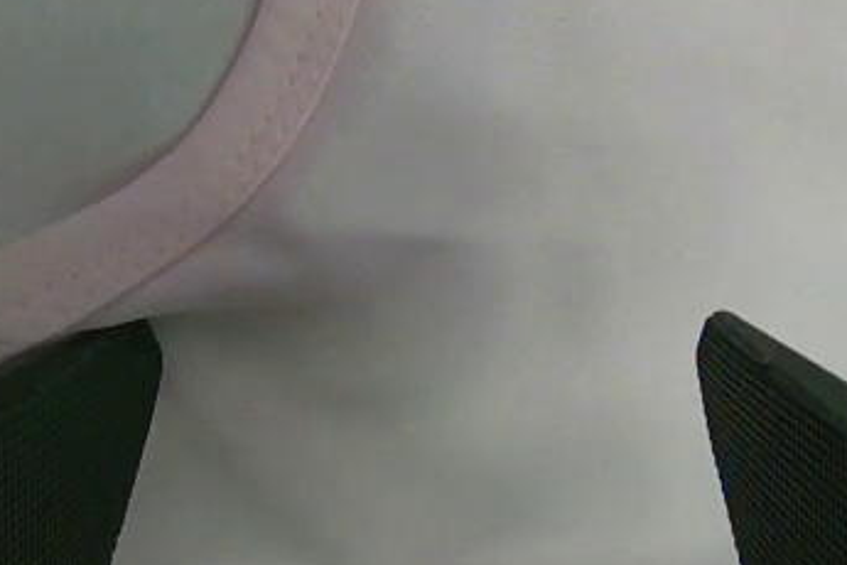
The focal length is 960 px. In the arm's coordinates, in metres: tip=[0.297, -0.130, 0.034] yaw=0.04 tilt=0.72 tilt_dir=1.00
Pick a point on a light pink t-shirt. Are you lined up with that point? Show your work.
Light pink t-shirt: at (445, 18)
Where the gripper would land, going straight down: (376, 296)
Gap right in the picture ≈ 0.015 m
Gap up in the picture ≈ 0.045 m
Picture right, in the arm's axes = (cos(yaw), sin(yaw)) = (cos(0.04), sin(0.04)) = (0.999, 0.040)
Picture up, in the arm's axes = (-sin(yaw), cos(yaw)) = (-0.040, 0.999)
Move = gap right × picture right + gap up × picture up = 0.015 × (0.999, 0.040) + 0.045 × (-0.040, 0.999) = (0.013, 0.046) m
Goal = tip + move = (0.297, -0.130) + (0.013, 0.046) = (0.310, -0.084) m
Distance to move = √(0.013² + 0.046²) = 0.048 m
Lined up (within 0.02 m)? 0.048 ≥ 0.02, so no
